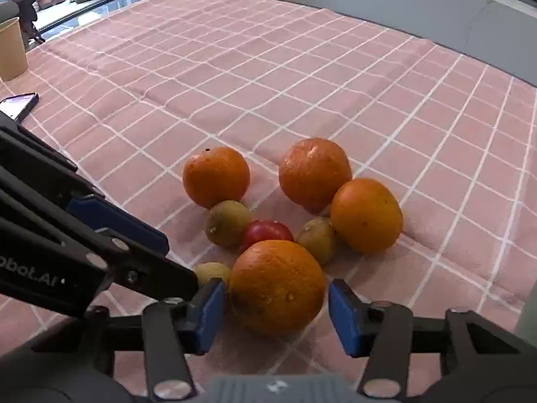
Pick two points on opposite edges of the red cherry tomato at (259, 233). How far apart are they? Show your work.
Actual size ≈ 2.6 cm
Edge pixels: (242, 237), (287, 227)
Apparent size = √((287 − 242)² + (237 − 227)²) = 46 px
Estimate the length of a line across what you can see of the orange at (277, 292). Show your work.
Actual size ≈ 4.5 cm
Edge pixels: (277, 239), (277, 335)
Apparent size = 335 − 239 = 96 px
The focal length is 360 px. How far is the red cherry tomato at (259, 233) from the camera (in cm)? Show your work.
Distance = focal length × actual size ÷ apparent size = 360 × 2.6 ÷ 46 = 20.3 cm
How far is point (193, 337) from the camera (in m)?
0.096
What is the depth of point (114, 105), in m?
0.336
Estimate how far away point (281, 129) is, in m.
0.295
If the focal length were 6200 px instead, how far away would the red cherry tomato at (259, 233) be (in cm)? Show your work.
Distance = focal length × actual size ÷ apparent size = 6200 × 2.6 ÷ 46 = 350.4 cm
